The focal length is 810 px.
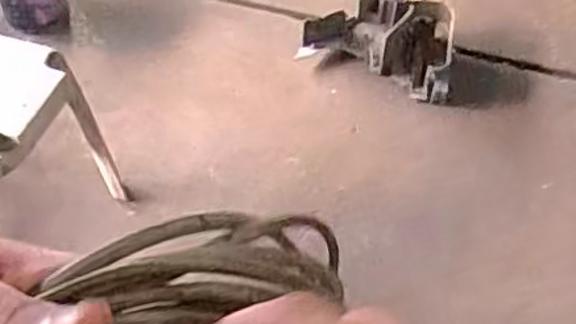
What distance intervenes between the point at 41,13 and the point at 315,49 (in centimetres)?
70.2

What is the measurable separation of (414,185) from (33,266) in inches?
61.21

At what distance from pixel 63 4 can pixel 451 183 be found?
1045 millimetres

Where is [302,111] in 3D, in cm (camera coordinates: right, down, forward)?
(3.5, -11.9, 190.8)

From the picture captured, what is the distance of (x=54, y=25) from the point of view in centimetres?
208.9

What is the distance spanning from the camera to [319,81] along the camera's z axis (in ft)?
6.386

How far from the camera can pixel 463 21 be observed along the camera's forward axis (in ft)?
6.900

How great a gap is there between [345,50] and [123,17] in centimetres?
59.5

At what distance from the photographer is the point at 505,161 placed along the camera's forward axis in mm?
1804

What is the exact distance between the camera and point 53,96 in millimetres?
1403

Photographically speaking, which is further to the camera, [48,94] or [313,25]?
[313,25]

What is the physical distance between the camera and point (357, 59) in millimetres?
1957

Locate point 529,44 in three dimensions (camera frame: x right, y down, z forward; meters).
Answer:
(0.611, -0.299, 2.033)

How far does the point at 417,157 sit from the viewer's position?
1.843 metres

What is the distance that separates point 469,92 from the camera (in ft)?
6.316

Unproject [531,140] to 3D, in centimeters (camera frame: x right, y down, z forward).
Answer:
(56.0, -5.0, 183.8)

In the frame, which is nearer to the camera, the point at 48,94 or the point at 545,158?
the point at 48,94

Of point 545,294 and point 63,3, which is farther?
point 63,3

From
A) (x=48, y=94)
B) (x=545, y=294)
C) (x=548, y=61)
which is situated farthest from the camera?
(x=548, y=61)

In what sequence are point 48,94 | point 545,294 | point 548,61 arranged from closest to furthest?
point 48,94
point 545,294
point 548,61

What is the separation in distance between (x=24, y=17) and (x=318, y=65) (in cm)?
76.2

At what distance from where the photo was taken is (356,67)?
1957 mm

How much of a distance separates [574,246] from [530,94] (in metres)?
0.428
